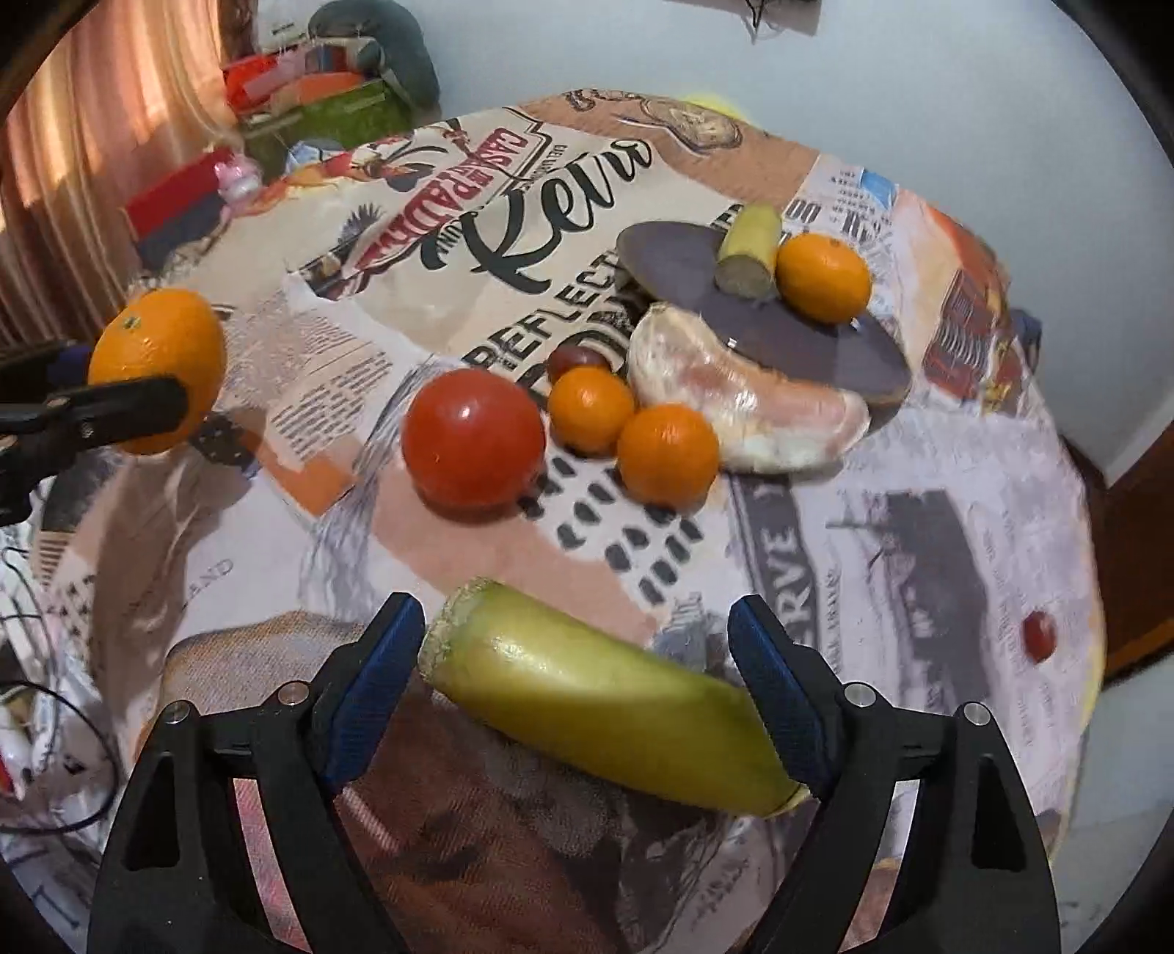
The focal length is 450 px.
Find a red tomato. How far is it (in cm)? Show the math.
Pixel: (475, 435)
Edges: (403, 453), (542, 425)
Size in the image = sqrt((542 - 403)^2 + (453 - 425)^2) = 142 px
True size ≈ 4.7 cm
Distance from the camera = focal length * true size / size in the image = 450 * 4.7 / 142 = 14.9 cm
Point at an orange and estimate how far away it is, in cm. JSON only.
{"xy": [821, 276], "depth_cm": 22.1}
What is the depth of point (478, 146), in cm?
33.2
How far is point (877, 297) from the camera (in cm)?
27.5
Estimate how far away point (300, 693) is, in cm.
6.7
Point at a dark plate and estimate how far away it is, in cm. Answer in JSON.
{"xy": [670, 260], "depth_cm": 24.9}
